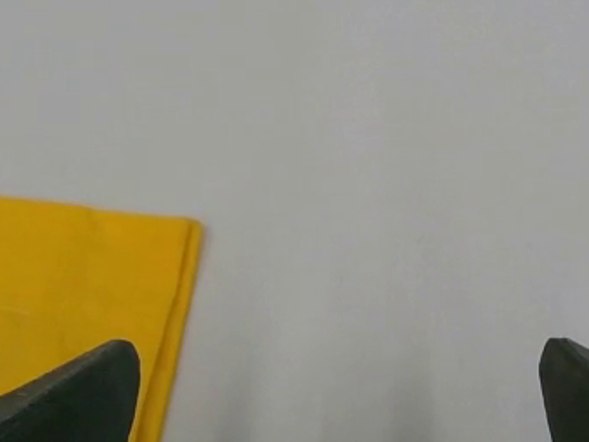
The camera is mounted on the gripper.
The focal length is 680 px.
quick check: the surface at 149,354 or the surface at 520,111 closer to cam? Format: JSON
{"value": "surface at 149,354"}

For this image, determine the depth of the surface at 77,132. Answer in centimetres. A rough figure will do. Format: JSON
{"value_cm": 29}

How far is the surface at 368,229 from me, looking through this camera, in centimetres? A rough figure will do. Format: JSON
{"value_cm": 26}

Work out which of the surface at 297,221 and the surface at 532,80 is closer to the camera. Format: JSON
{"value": "surface at 297,221"}

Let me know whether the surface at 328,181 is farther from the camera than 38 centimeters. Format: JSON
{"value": false}

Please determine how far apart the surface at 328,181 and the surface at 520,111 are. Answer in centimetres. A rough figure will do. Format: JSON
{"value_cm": 10}

